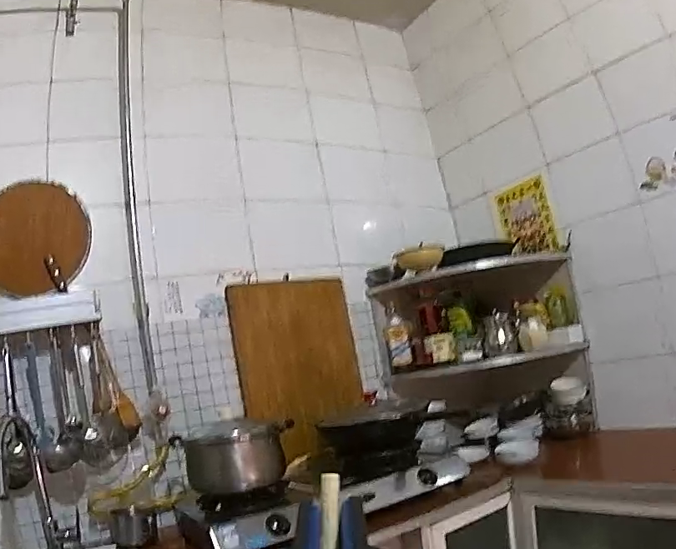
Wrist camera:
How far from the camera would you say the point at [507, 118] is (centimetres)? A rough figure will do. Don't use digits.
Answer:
one hundred ninety-five centimetres
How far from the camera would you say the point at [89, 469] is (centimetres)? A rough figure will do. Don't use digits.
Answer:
one hundred twenty-one centimetres
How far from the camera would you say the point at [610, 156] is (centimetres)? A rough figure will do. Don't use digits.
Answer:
one hundred fifty-seven centimetres
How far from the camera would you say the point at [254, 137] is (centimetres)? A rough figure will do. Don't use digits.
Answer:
one hundred eighty-three centimetres
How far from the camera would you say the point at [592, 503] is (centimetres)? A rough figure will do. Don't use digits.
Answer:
one hundred two centimetres
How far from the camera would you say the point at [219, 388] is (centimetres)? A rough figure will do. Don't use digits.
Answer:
one hundred fifty-one centimetres
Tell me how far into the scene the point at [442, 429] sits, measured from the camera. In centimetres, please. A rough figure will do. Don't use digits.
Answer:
one hundred seventy-two centimetres
